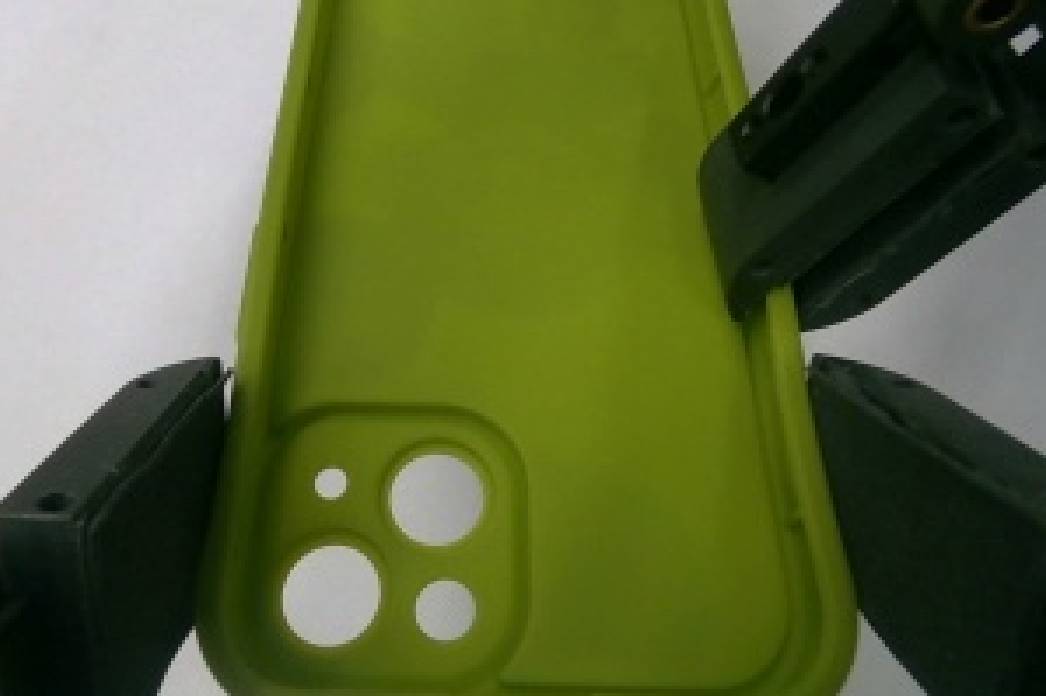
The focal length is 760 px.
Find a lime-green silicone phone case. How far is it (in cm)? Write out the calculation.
Location: (488, 327)
Edges: (243, 335), (795, 335)
Apparent span = 795 - 243 = 552 px
True span: about 6.9 cm
Depth = focal length * true span / apparent span = 760 * 6.9 / 552 = 9.5 cm
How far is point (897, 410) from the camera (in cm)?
7.4
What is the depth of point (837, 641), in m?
0.077
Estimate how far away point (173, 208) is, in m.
0.244
